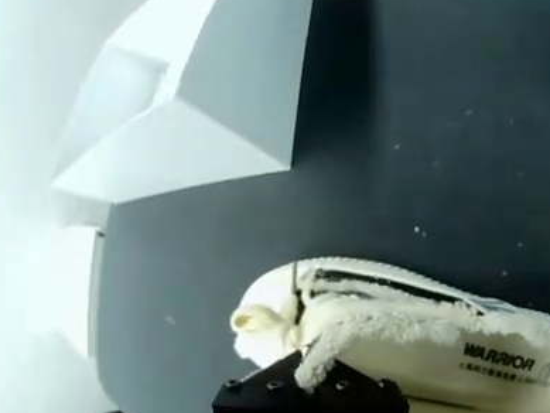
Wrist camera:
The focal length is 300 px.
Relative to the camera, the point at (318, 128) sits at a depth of 28.1 centimetres.
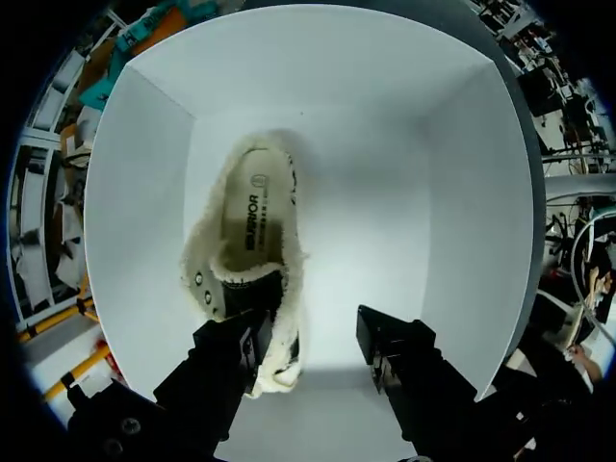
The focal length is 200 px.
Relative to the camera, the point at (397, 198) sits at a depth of 20.7 centimetres.
